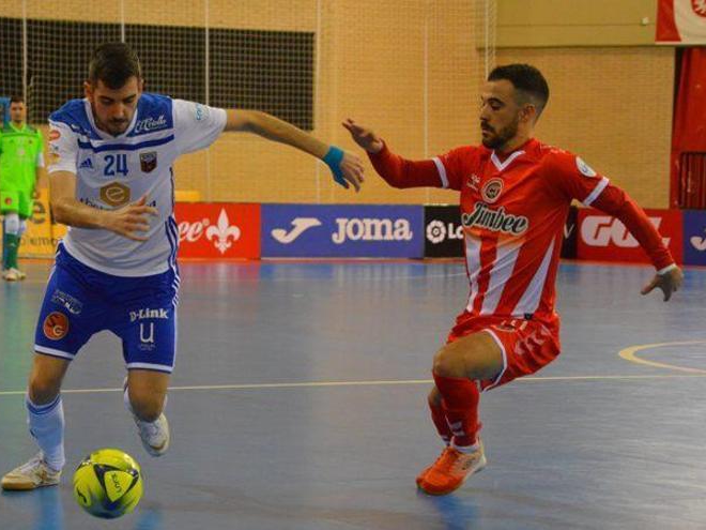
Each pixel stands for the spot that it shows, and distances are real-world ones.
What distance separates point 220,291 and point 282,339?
18.3ft

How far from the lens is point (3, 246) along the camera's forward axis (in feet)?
65.2

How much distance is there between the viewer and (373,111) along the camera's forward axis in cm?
3018

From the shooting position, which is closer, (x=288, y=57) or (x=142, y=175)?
(x=142, y=175)

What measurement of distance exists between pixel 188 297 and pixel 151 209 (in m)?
11.6

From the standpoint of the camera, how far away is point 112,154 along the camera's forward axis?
21.2ft

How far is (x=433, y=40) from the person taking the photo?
3075cm

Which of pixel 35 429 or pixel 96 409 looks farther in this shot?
pixel 96 409

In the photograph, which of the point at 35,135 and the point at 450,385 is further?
the point at 35,135

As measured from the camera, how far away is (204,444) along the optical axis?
7.73 metres

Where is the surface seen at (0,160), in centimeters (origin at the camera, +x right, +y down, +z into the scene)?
(-481, -143, 1986)

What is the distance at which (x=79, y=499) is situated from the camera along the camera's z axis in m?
5.91

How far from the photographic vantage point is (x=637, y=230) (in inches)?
267

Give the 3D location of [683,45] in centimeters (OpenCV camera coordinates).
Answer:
(719, -478, 3187)

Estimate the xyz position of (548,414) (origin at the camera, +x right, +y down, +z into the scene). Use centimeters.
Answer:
(119, 91, 889)

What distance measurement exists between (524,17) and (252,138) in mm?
7123

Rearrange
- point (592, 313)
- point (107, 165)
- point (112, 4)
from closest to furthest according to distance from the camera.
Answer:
point (107, 165), point (592, 313), point (112, 4)

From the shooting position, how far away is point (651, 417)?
8.84 metres

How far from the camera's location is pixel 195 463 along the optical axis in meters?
7.24

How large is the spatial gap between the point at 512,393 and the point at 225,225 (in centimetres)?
1672

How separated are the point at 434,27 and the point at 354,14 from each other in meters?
1.88

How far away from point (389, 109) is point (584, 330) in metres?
16.7

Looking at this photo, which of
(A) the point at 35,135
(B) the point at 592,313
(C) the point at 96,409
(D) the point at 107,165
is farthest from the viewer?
(A) the point at 35,135
